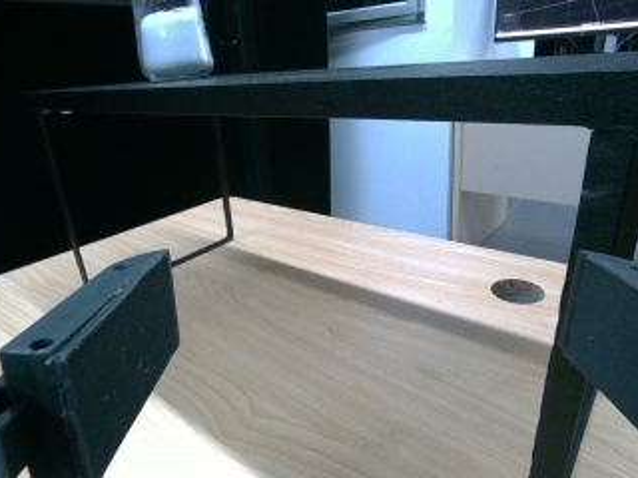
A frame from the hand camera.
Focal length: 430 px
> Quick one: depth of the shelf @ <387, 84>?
13.0 centimetres
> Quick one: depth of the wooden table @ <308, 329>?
32.0 centimetres
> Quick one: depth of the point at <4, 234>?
75.6 centimetres
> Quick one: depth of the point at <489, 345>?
28.5 centimetres
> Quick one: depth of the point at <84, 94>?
27.9 centimetres
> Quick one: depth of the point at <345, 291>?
36.7 centimetres
